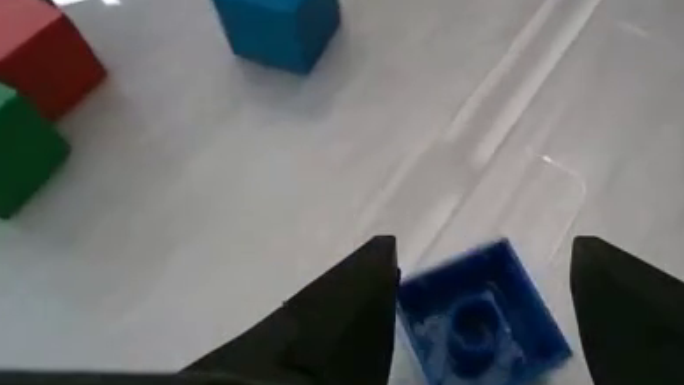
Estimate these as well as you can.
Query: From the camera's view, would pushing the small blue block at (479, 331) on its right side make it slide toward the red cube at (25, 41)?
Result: yes
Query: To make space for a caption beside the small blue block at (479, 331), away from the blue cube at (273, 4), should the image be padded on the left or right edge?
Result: right
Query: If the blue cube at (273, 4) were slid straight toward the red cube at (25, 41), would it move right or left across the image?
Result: left
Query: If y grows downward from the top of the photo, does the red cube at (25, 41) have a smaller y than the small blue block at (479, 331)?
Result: yes
